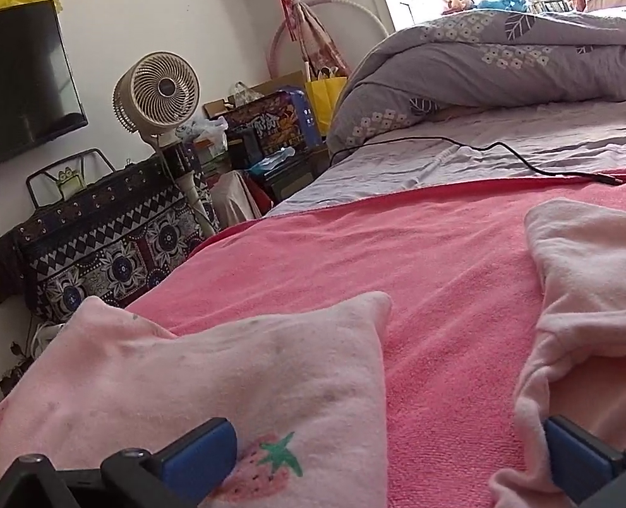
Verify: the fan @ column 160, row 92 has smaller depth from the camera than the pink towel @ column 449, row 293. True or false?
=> False.
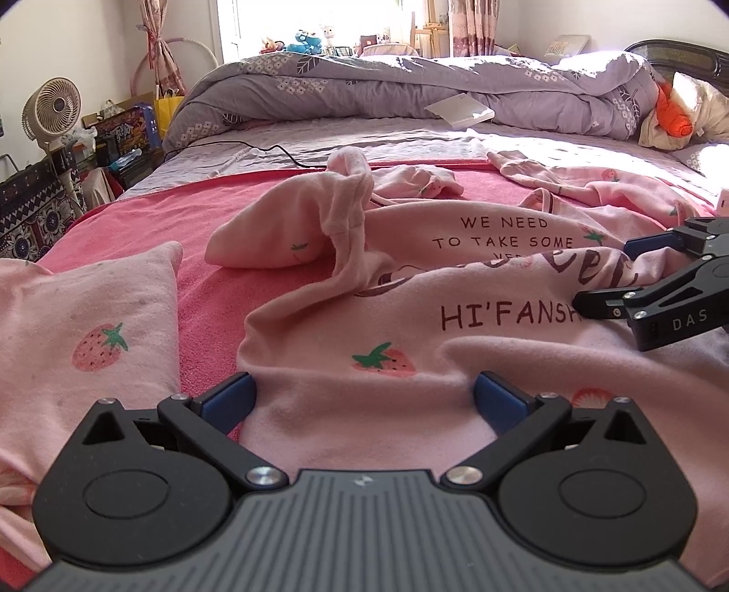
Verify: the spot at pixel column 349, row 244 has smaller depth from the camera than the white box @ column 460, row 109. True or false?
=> True.
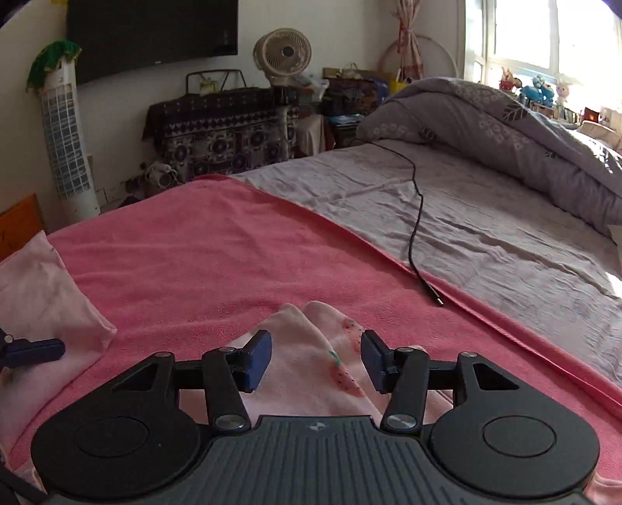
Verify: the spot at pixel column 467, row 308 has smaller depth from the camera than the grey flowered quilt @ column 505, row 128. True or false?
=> True.
